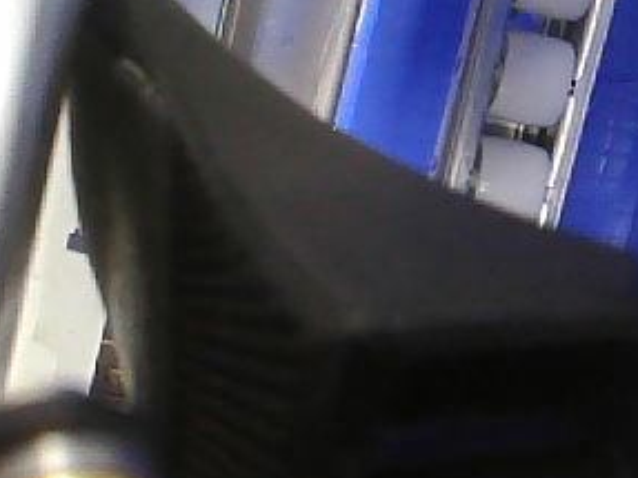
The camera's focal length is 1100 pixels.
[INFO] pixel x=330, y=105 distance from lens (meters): 0.28
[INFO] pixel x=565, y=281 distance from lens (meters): 0.07
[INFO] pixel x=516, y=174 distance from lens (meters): 0.33
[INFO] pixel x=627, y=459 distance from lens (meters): 0.07
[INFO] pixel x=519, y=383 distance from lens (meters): 0.06
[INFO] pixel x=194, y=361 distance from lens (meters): 0.08
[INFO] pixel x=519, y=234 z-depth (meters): 0.07
